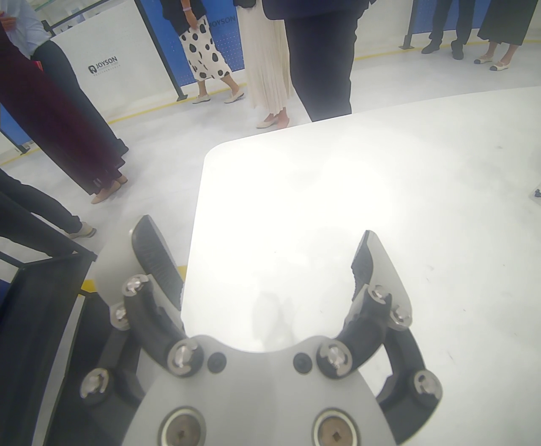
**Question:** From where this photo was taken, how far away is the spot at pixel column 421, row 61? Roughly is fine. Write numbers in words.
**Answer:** seven feet

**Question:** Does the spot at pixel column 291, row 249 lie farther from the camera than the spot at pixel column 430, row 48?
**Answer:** no

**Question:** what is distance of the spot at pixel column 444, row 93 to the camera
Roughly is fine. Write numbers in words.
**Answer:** five feet

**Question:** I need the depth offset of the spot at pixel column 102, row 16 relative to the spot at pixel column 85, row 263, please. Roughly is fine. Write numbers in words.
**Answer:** four feet

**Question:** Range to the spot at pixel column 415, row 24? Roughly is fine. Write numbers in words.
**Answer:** seven feet

